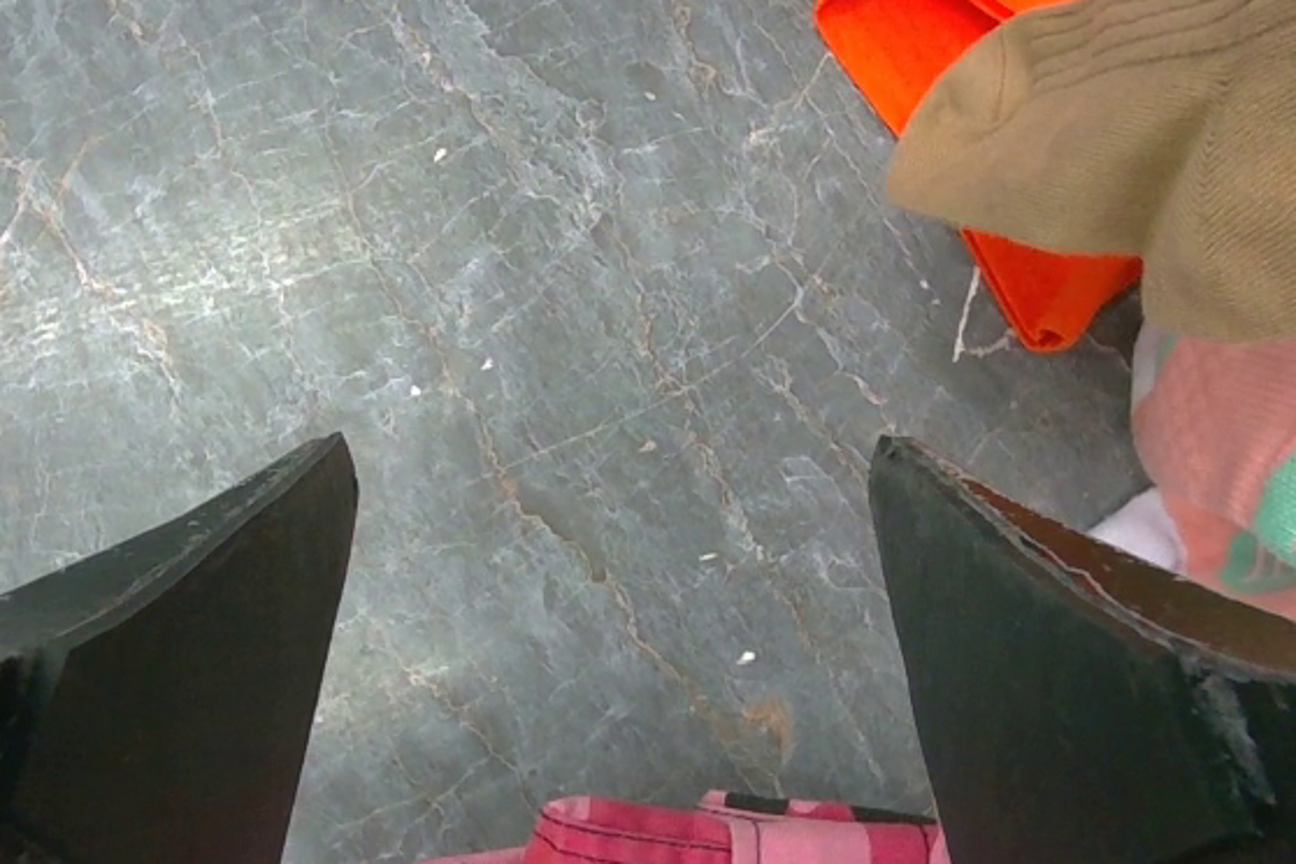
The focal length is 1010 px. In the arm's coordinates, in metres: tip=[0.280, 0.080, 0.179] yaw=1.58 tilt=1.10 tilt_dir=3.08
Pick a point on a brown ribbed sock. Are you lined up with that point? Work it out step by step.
Brown ribbed sock: pixel (1266, 121)
Where the gripper would land if lowered vertically: (541, 511)
Error right in the picture ≈ 0.111 m
Error up in the picture ≈ 0.057 m
Picture right, in the arm's axes = (cos(yaw), sin(yaw)) = (cos(1.58), sin(1.58)) = (-0.009, 1.000)
Picture up, in the arm's axes = (-sin(yaw), cos(yaw)) = (-1.000, -0.009)
Move = error right × picture right + error up × picture up = 0.111 × (-0.009, 1.000) + 0.057 × (-1.000, -0.009) = (-0.058, 0.110) m
New position = tip + move = (0.280, 0.080) + (-0.058, 0.110) = (0.222, 0.190) m
Length of the move = √((-0.058)² + 0.110²) = 0.124 m
Lined up (within 0.02 m)? 0.124 ≥ 0.02, so no
